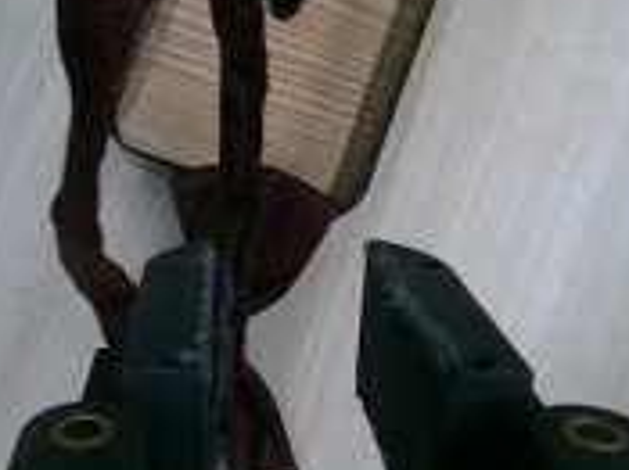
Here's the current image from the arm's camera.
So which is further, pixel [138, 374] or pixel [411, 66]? pixel [411, 66]
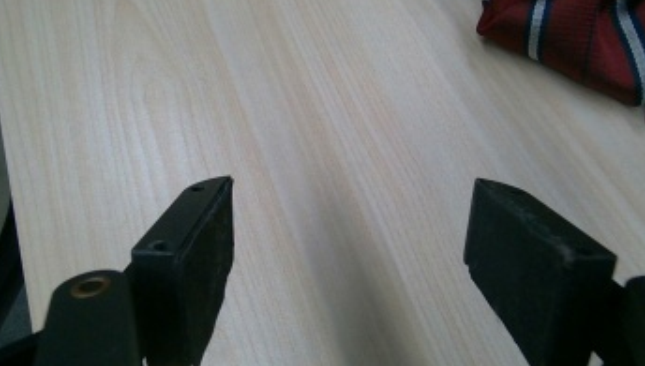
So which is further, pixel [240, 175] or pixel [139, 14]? pixel [139, 14]
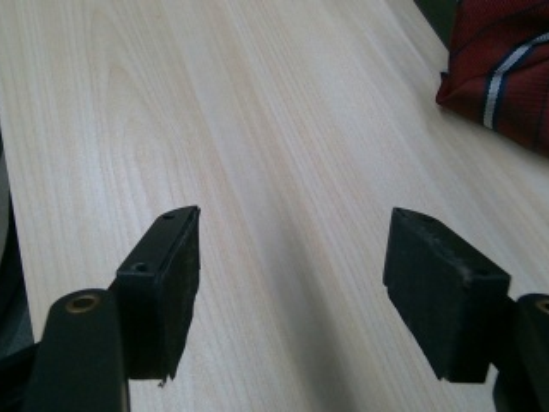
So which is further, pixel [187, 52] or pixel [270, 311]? pixel [187, 52]
